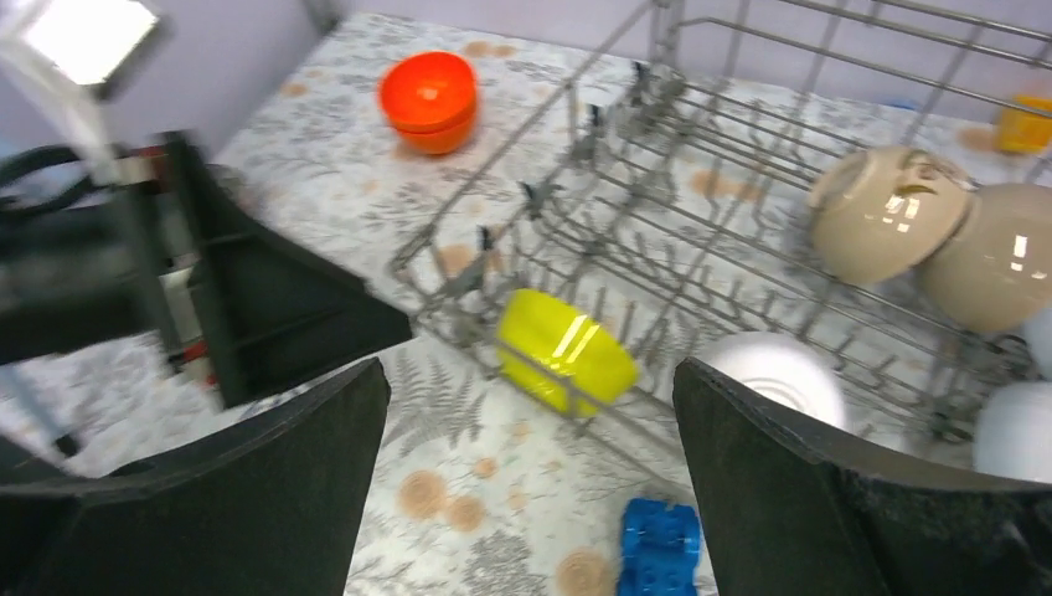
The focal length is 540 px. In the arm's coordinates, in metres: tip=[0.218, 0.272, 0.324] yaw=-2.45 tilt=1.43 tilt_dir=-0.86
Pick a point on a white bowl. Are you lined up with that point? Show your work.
White bowl: pixel (761, 359)
Where the gripper would land if lowered vertically: (584, 538)
Gap right in the picture ≈ 0.125 m
Gap up in the picture ≈ 0.088 m
Picture right, in the arm's axes = (cos(yaw), sin(yaw)) = (cos(-2.45), sin(-2.45)) = (-0.770, -0.638)
Picture up, in the arm's axes = (-sin(yaw), cos(yaw)) = (0.638, -0.770)
Move = gap right × picture right + gap up × picture up = 0.125 × (-0.770, -0.638) + 0.088 × (0.638, -0.770) = (-0.040, -0.148) m
New position = tip + move = (0.218, 0.272) + (-0.040, -0.148) = (0.178, 0.124) m
Length of the move = √((-0.040)² + (-0.148)²) = 0.153 m
Lined up (within 0.02 m)? 0.153 ≥ 0.02, so no
